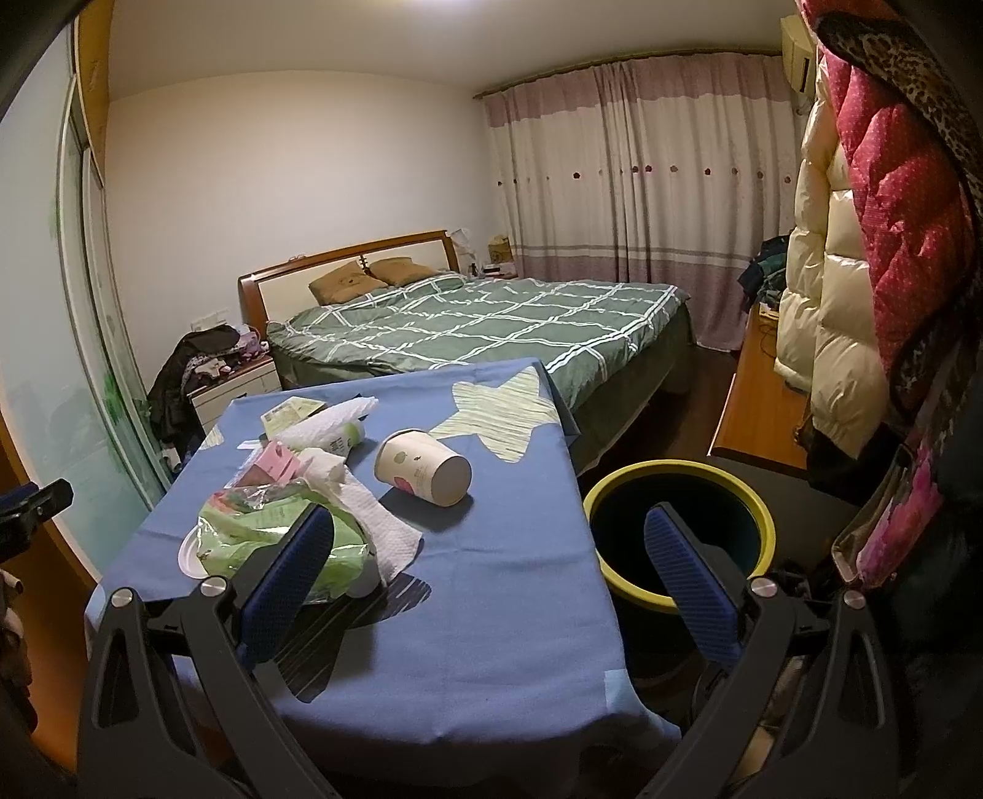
[request] Along the camera's axes, how far is it from the yellow-rimmed bin at pixel (622,522) to the paper cup at pixel (422,466) in each of left/right, up/down and forward/back? [centimeters]
[reply] left by 23.9 cm, up by 9.8 cm and back by 10.4 cm
[request] For grasp planning: is the width of the paper cup more than 10 cm? Reply YES or NO.
[reply] NO
